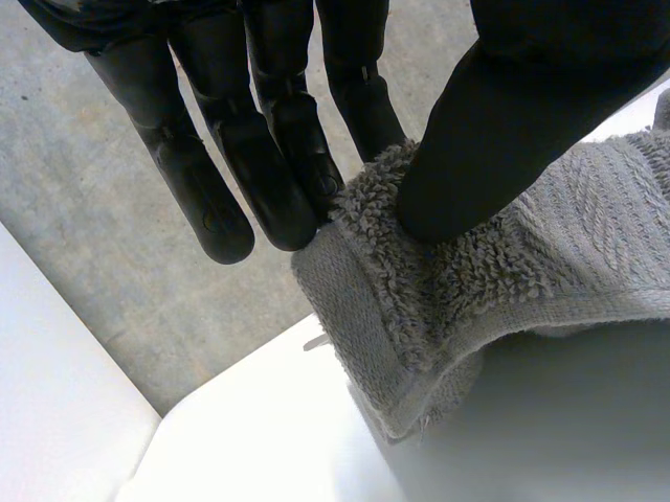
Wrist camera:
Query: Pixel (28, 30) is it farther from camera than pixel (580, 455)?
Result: Yep
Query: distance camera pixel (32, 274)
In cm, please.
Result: 54.9 cm
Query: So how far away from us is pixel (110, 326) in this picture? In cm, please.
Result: 60.3 cm
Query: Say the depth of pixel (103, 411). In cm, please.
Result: 50.8 cm
